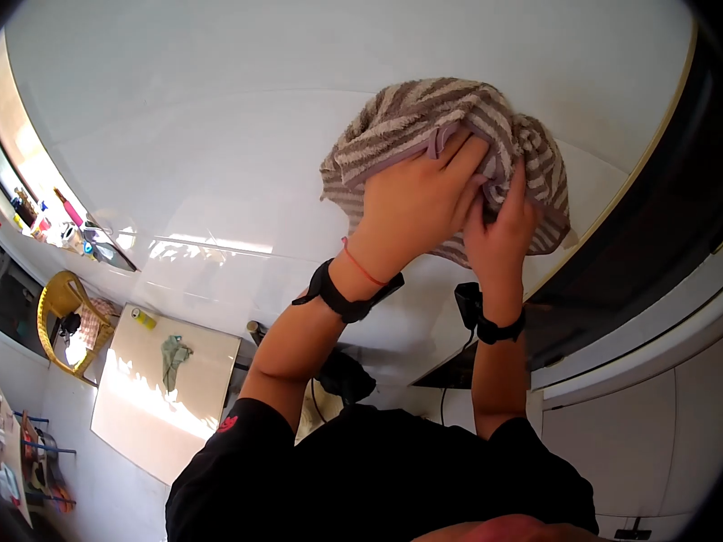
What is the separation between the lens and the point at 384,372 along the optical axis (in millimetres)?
1522

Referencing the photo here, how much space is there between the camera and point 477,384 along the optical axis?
0.371 metres

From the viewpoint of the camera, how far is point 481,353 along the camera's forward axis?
0.358m

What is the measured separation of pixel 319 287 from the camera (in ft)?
0.921

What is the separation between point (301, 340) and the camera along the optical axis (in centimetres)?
31.0

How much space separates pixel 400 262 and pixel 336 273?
0.067 m

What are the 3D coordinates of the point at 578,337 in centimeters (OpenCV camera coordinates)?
(106.7, 32.8, 102.0)

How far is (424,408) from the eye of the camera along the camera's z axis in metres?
1.443

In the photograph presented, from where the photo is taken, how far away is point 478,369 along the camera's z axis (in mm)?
367

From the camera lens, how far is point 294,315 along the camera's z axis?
31.3 cm

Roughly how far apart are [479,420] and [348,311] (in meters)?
0.297

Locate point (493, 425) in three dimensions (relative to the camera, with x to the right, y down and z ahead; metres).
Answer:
(0.194, 0.226, 0.327)

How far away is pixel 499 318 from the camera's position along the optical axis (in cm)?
30.2

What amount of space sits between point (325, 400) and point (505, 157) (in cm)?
108.4

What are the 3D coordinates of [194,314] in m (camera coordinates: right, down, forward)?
(-0.805, 0.212, 1.155)

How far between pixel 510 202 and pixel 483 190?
30 millimetres
